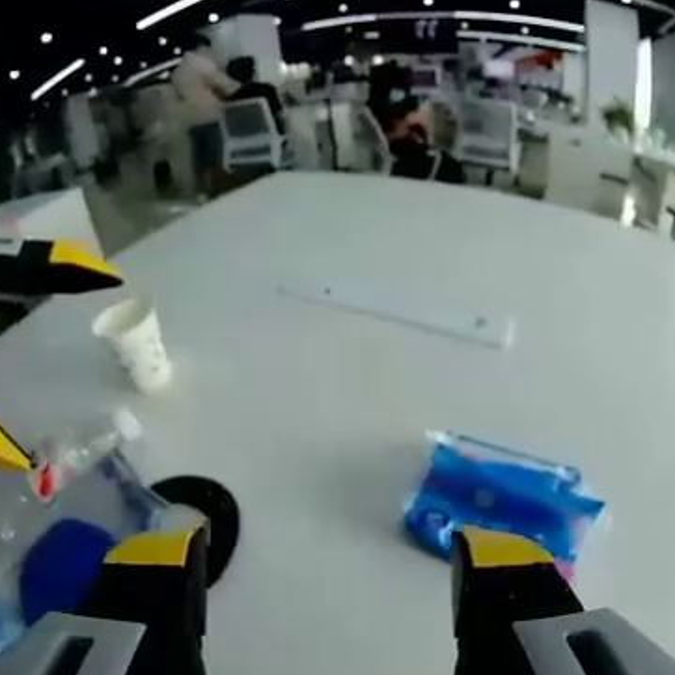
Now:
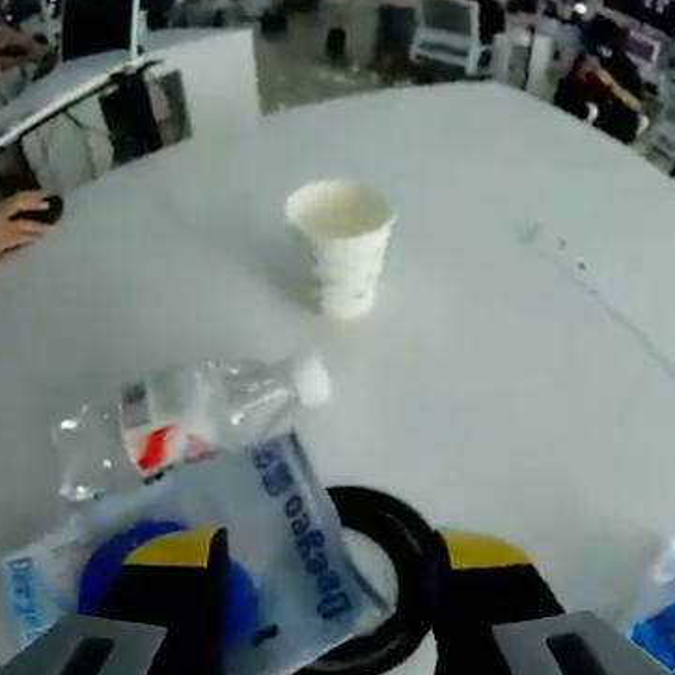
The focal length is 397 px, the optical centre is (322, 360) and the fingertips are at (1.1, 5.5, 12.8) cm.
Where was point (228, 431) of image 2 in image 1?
[83, 459]
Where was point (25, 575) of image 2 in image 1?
out of view
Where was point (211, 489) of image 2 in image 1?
[81, 495]
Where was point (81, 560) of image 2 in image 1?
[17, 575]
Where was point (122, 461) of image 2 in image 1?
[30, 495]
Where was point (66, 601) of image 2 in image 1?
[16, 607]
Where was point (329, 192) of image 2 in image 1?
[118, 308]
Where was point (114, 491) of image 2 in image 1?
[29, 521]
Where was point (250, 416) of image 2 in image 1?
[94, 448]
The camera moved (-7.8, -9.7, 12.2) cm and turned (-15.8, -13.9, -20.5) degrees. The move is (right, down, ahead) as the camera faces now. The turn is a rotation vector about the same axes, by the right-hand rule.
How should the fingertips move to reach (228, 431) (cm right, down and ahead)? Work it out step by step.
Match in image 1: (83, 459)
Lens distortion: significant, but it mostly cancels in the depth
Corrected for the turn = (83, 459) rotated by (15.8, 13.9, 20.5) degrees = (200, 281)
Parallax in y = 281 - 431 = -150 px
Pixels from centre = 281 - 360 = -79 px
Depth = (focal length * move down - pixels from centre * move ahead) / parallax = (397 * (-9.7) - (-79) * 12.2) / (-150) = (-3850.9 - (-963.8)) / (-150) = -2887.1 / (-150) = 19.2 cm
Right of the camera: about -4.7 cm
Down from the camera: about 3.6 cm
Offset = (right, down, depth) - fingertips = (-4.7, 3.6, 19.2) - (1.1, 5.5, 12.8) = (-5.8, -1.9, 6.4) cm
Is that point where the fingertips would close? no
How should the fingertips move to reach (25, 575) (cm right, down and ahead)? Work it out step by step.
Match in image 1: out of view, so can't triangulate
Estimated depth: about 16.1 cm
Right of the camera: about -17.9 cm
Down from the camera: about 13.0 cm
Offset = (right, down, depth) - fingertips = (-17.9, 13.0, 16.1) - (1.1, 5.5, 12.8) = (-19.0, 7.5, 3.3) cm
Is that point where the fingertips would close? no
